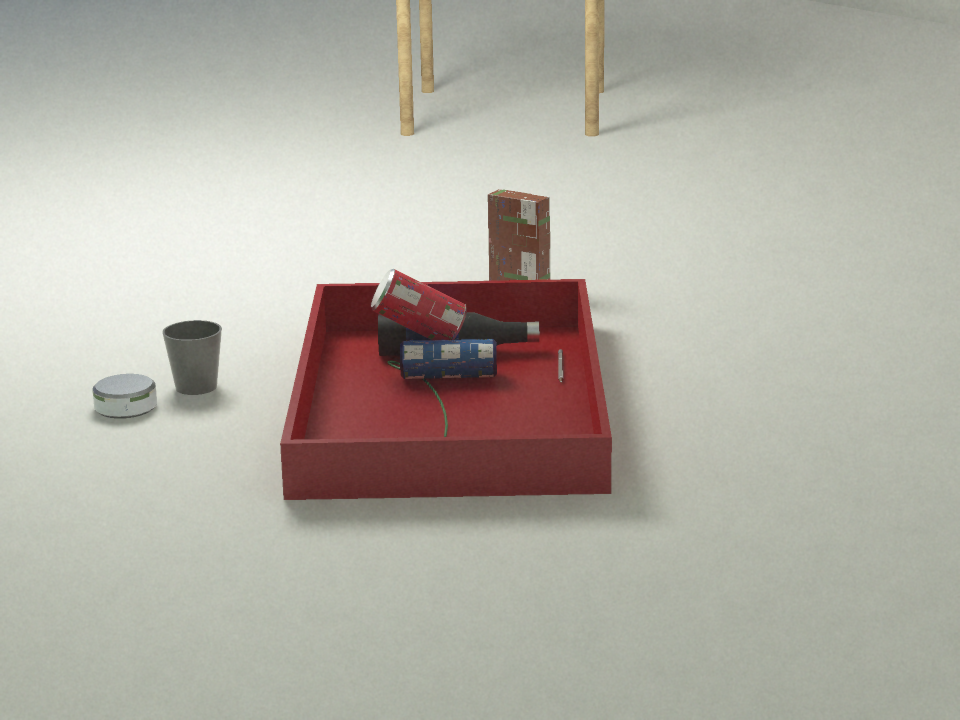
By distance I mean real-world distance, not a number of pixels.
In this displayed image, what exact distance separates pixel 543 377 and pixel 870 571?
0.694 metres

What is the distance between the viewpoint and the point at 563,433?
8.445 feet

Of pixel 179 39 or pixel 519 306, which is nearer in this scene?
pixel 519 306

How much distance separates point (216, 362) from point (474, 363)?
0.358 metres

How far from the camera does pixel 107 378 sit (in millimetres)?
2702

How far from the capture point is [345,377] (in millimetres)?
2777

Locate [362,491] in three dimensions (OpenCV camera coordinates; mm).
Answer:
(-143, 160, 2401)

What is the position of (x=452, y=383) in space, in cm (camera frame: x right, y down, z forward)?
(-3.8, 3.3, 274.7)

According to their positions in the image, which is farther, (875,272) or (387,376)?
(875,272)

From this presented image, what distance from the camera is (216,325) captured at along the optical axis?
9.023 feet

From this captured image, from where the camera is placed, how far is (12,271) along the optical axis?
10.710ft

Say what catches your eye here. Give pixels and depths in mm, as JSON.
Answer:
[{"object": "cup", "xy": [193, 355], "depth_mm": 2704}]

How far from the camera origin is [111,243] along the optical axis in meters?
3.399

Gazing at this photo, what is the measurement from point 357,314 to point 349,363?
0.451ft

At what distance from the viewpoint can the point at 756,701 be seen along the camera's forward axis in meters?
1.944

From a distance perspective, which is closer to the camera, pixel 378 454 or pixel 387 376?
pixel 378 454

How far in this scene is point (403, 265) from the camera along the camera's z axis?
3.254m

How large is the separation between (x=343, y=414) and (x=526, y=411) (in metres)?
0.246
